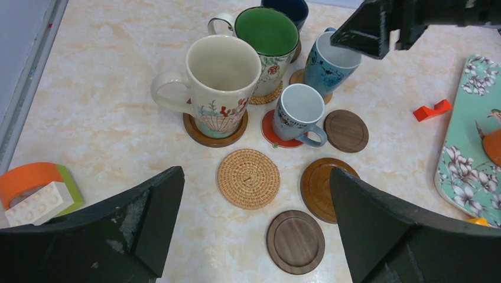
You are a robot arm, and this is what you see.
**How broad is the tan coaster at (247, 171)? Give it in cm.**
9.8

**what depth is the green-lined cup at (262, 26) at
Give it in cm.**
41.9

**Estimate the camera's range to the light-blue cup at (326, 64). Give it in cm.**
40.0

